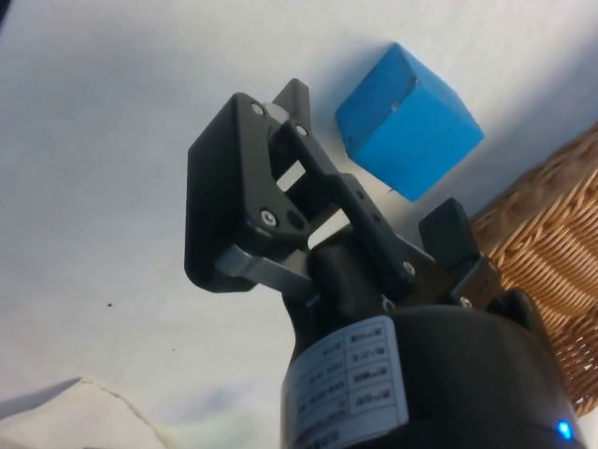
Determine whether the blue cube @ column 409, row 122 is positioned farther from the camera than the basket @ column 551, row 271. no
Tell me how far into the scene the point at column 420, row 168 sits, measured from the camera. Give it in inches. ~11.5 inches
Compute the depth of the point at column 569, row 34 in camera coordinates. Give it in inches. ~12.1 inches
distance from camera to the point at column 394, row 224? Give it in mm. ~376 millimeters
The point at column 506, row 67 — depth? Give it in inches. ~12.4 inches
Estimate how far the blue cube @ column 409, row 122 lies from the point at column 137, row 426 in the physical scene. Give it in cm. ~34.8 centimeters
